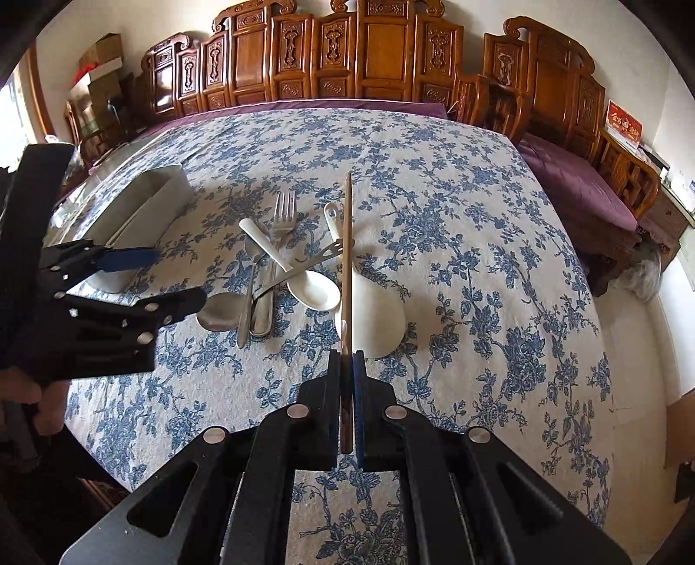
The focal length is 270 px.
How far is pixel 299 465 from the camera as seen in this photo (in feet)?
0.221

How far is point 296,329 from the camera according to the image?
216 millimetres

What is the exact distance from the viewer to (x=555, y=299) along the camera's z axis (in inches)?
8.80

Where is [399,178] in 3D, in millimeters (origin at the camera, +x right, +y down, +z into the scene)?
(75, -162, 348)

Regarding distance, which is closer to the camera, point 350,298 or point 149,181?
point 350,298

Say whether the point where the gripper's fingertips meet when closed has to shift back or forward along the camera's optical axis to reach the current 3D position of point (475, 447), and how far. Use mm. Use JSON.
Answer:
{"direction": "back", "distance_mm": 68}

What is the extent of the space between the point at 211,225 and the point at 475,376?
331 mm

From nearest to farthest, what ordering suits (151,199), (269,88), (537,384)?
1. (537,384)
2. (151,199)
3. (269,88)

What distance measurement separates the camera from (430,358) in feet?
0.648

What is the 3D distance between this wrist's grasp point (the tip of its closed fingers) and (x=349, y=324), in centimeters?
2.1

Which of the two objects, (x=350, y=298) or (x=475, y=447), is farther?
(x=350, y=298)

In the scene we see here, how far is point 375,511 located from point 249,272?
0.234 metres

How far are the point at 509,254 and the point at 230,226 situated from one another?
0.330 meters

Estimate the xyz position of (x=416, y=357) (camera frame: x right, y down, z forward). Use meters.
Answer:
(0.055, 0.050, 0.199)

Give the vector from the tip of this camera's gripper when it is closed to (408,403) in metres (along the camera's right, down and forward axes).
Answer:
(0.044, 0.042, 0.049)

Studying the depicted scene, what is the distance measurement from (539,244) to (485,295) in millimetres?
137

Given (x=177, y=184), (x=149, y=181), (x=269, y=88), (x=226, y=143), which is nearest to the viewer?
(x=177, y=184)

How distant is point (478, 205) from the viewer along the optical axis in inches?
12.33

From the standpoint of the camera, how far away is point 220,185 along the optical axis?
359 millimetres

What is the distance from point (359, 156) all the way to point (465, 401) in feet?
1.231

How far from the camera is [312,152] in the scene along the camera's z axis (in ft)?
1.325

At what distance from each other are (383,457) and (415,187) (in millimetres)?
338

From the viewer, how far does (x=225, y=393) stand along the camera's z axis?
0.183m

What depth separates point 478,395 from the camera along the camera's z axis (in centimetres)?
17.7

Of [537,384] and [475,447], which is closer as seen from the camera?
[475,447]

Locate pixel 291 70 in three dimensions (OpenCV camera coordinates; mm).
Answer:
(-272, -1106, 966)

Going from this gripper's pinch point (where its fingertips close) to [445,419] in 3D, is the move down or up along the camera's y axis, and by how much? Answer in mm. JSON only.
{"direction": "down", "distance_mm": 55}
